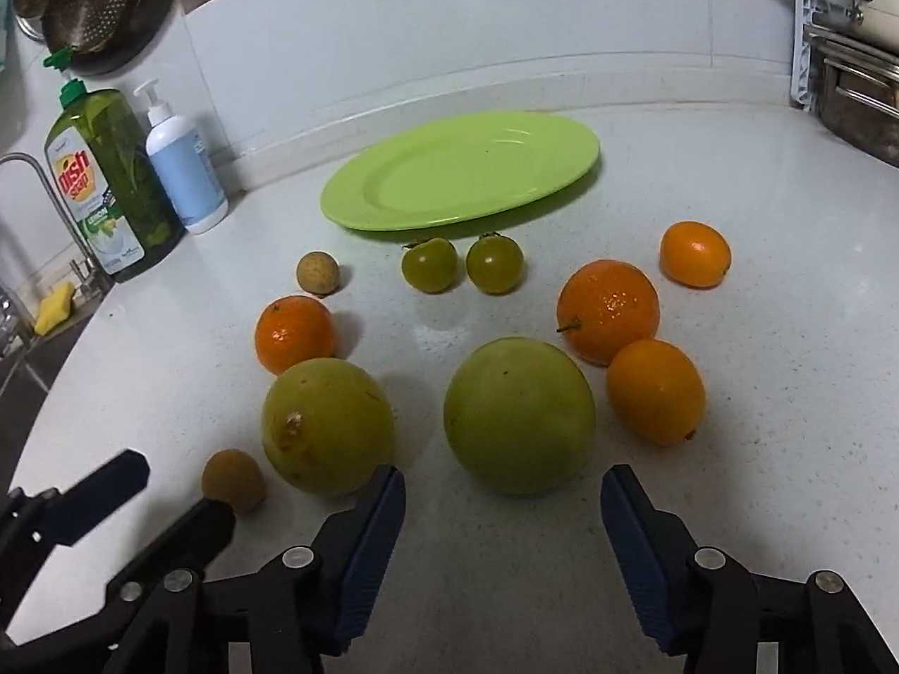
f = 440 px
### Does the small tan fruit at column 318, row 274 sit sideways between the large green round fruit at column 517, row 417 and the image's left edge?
Yes

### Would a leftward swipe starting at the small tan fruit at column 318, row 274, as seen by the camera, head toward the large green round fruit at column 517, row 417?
No

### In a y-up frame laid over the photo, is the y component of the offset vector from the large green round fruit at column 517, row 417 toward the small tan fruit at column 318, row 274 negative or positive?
Positive

